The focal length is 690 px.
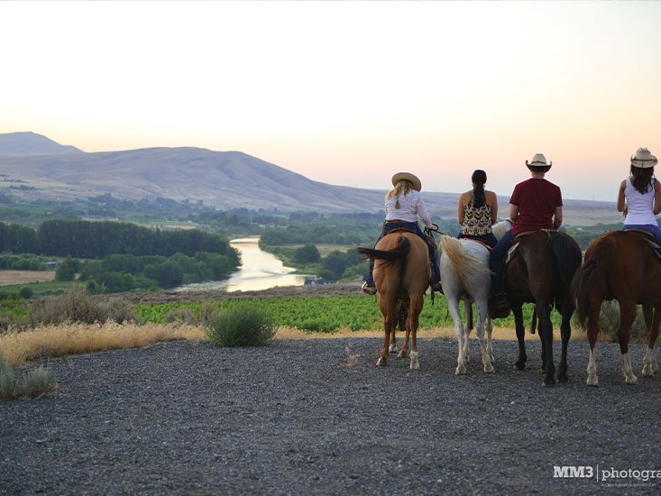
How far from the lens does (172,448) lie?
21.5 ft

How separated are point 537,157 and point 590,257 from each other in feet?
5.74

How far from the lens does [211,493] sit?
17.6ft

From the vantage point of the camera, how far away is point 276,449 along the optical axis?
6461 millimetres

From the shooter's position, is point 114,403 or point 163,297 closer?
point 114,403

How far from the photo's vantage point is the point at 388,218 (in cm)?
1139

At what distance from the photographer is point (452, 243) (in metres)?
10.1

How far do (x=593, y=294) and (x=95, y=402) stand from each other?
659cm

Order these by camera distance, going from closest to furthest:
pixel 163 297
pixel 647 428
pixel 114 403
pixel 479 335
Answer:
pixel 647 428, pixel 114 403, pixel 479 335, pixel 163 297

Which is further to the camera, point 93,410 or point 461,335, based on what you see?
point 461,335

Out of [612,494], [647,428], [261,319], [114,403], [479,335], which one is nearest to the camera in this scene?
[612,494]

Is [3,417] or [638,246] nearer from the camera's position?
[3,417]

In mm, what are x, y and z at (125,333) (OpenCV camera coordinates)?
(-4013, 1672, 13554)

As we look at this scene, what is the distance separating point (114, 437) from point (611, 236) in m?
6.70

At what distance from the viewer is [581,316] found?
895 centimetres

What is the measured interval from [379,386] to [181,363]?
3.68 meters

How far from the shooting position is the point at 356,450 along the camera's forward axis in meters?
6.42

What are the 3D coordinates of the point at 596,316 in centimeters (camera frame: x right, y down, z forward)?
(358, 93, 920)

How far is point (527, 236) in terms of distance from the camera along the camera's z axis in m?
9.74

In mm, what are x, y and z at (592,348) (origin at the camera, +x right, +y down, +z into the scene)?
(3538, 1361, 9252)

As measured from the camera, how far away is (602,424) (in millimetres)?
7246

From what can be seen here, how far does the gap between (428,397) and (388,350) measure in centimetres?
236

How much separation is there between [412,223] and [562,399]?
393cm
